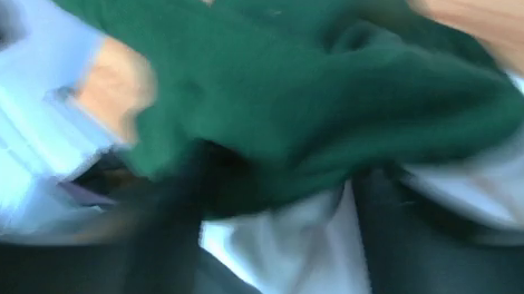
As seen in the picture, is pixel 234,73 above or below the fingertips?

above

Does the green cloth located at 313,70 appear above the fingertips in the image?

yes

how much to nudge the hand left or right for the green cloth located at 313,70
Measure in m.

right: 0.009 m

